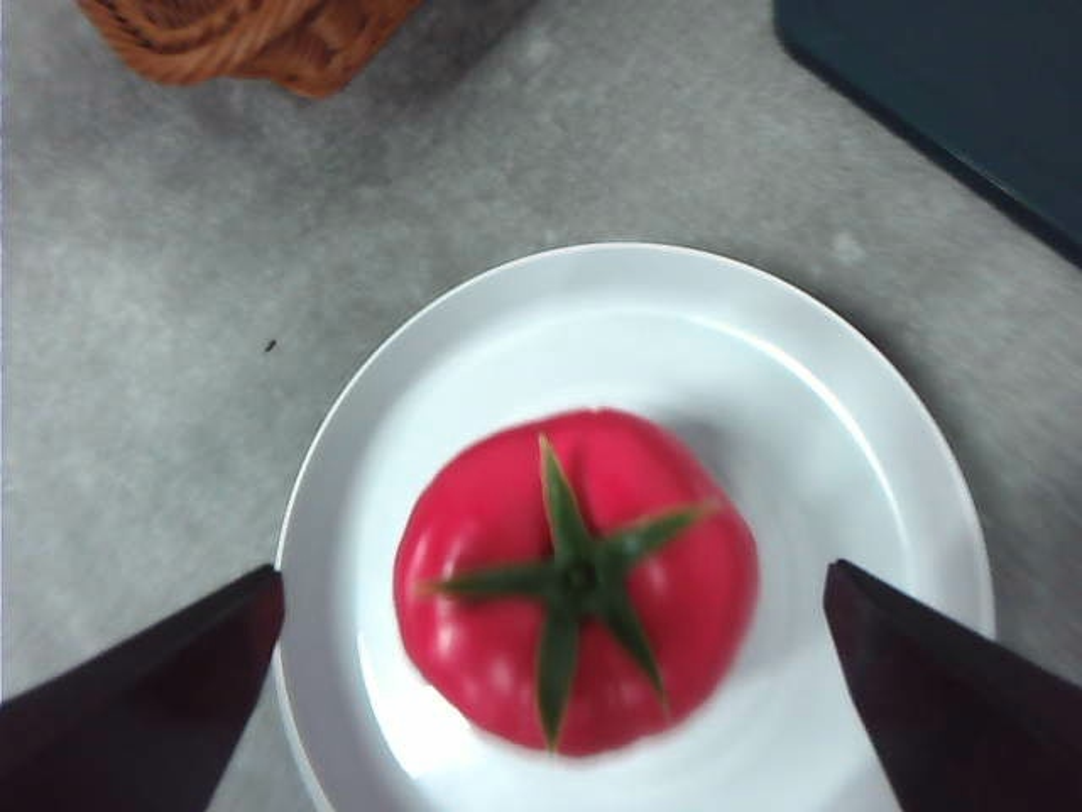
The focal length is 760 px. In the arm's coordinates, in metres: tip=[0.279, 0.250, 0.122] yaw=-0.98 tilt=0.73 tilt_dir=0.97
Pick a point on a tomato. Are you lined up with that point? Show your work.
Tomato: at (575, 584)
Spot straight below the gripper: (605, 597)
Gap right in the image ≈ -0.006 m
Gap up in the image ≈ 0.003 m
Image right, in the arm's axes = (cos(yaw), sin(yaw)) = (cos(-0.98), sin(-0.98)) = (0.557, -0.830)
Image up, in the arm's axes = (-sin(yaw), cos(yaw)) = (0.830, 0.557)
Move = gap right · image right + gap up · image up = -0.006 · (0.557, -0.830) + 0.003 · (0.830, 0.557) = (-0.001, 0.007) m
Target = tip + move = (0.279, 0.250) + (-0.001, 0.007) = (0.278, 0.257) m
Distance to move = √((-0.001)² + 0.007²) = 0.007 m
Lined up (within 0.02 m)? 0.007 < 0.02, so yes
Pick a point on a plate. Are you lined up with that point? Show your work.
Plate: at (812, 440)
Spot straight below the gripper: (605, 597)
Gap right in the image ≈ 0.043 m
Gap up in the image ≈ 0.043 m
Image right, in the arm's axes = (cos(yaw), sin(yaw)) = (cos(-0.98), sin(-0.98)) = (0.557, -0.830)
Image up, in the arm's axes = (-sin(yaw), cos(yaw)) = (0.830, 0.557)
Move = gap right · image right + gap up · image up = 0.043 · (0.557, -0.830) + 0.043 · (0.830, 0.557) = (0.060, -0.012) m
Target = tip + move = (0.279, 0.250) + (0.060, -0.012) = (0.339, 0.238) m
Distance to move = √(0.060² + (-0.012)²) = 0.061 m
Lined up (within 0.02 m)? 0.061 ≥ 0.02, so no
